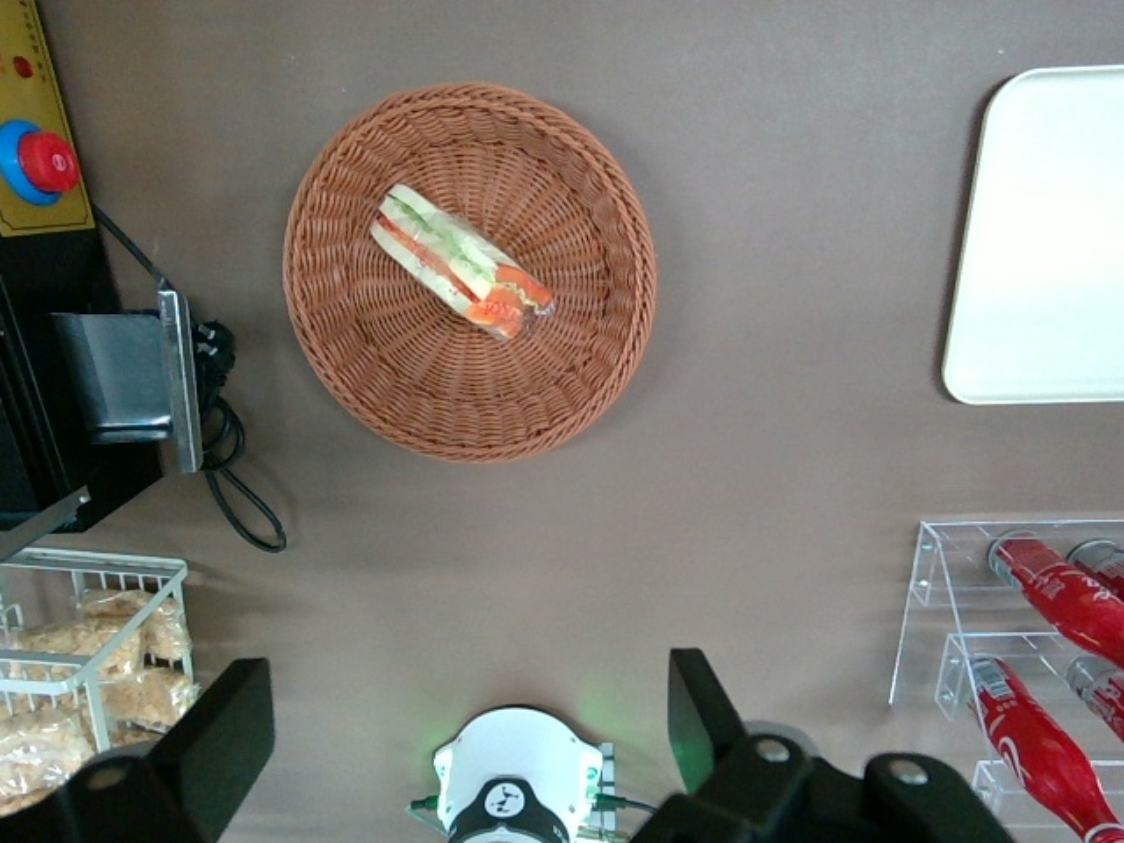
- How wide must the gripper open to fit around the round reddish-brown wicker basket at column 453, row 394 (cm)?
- I'd say 29.1 centimeters.
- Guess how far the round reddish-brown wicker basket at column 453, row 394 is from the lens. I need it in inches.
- Around 23.8 inches.
